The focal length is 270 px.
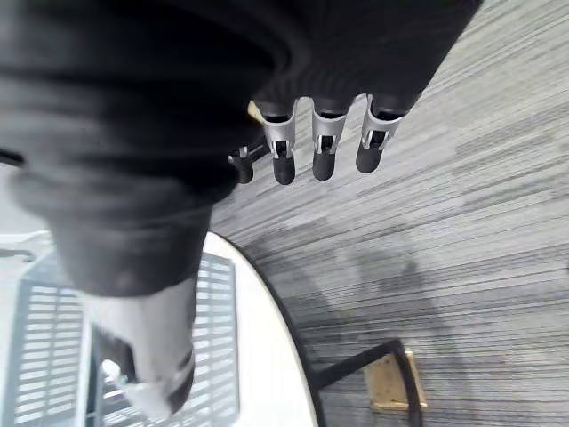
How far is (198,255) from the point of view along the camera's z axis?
7.0 centimetres

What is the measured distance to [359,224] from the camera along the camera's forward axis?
68.2 cm

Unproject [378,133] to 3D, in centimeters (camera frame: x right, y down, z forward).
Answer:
(5.3, -4.8, 14.3)

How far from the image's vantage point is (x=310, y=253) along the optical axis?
74.7 centimetres

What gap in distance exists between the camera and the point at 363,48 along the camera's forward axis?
65mm

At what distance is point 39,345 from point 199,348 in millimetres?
402

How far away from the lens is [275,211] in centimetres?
85.5

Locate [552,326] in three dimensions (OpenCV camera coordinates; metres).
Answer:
(0.461, 0.174, 0.442)

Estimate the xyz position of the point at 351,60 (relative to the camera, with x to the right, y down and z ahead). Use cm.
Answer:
(1.9, -4.2, 6.9)

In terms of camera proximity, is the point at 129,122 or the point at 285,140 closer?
the point at 129,122

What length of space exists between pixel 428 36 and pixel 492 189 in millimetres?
614

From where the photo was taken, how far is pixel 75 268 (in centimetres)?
6.0

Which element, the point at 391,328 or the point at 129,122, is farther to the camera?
the point at 391,328

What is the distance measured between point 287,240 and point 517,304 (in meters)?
0.52

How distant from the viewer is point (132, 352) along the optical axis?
71 millimetres

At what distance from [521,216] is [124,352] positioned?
25.89 inches

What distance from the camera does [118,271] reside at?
60 mm

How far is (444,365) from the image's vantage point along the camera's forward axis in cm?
51.6

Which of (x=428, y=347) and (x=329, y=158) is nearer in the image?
(x=329, y=158)

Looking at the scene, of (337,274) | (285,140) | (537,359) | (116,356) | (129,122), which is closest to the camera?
(129,122)

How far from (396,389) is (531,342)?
248mm

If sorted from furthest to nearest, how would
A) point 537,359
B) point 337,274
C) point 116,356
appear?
point 337,274
point 537,359
point 116,356

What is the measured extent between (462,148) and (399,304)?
366 millimetres
